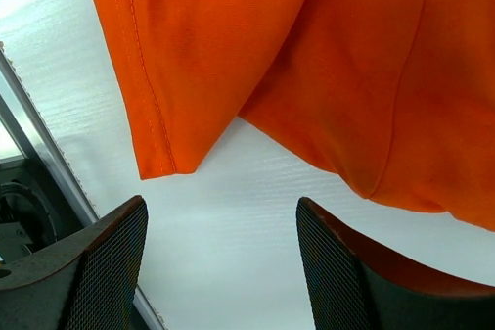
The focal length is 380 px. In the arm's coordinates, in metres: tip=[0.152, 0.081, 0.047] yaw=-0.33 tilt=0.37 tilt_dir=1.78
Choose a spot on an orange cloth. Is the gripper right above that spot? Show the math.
Orange cloth: pixel (376, 46)
Spot straight below the gripper: (237, 152)
Offset right in the picture: about 0.051 m
Offset up in the picture: about 0.058 m
Picture right, in the arm's axes = (cos(yaw), sin(yaw)) = (cos(-0.33), sin(-0.33)) = (0.946, -0.324)
Picture up, in the arm's axes = (-sin(yaw), cos(yaw)) = (0.324, 0.946)
Move = offset right * picture right + offset up * picture up = 0.051 * (0.946, -0.324) + 0.058 * (0.324, 0.946) = (0.067, 0.038) m
New position = tip + move = (0.152, 0.081) + (0.067, 0.038) = (0.219, 0.119) m
Length of the move = sqrt(0.067^2 + 0.038^2) = 0.077 m
Lined up (within 0.02 m)? 0.077 >= 0.02, so no
